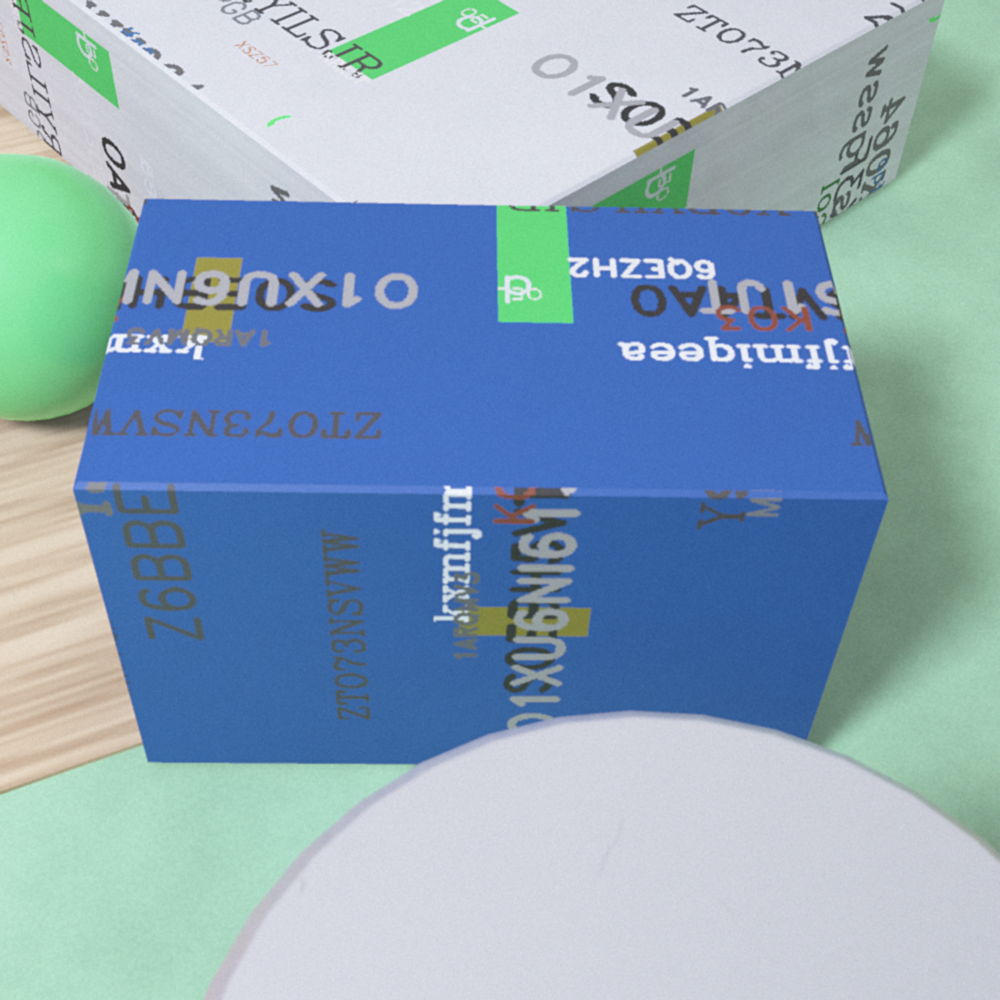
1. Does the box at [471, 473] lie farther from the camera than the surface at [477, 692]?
no
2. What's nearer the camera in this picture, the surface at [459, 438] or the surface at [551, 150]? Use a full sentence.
In the depth comparison of the surface at [459, 438] and the surface at [551, 150], the closer one is the surface at [459, 438].
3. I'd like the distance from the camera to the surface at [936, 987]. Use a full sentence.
The picture puts the surface at [936, 987] at a depth of 12.1 cm.
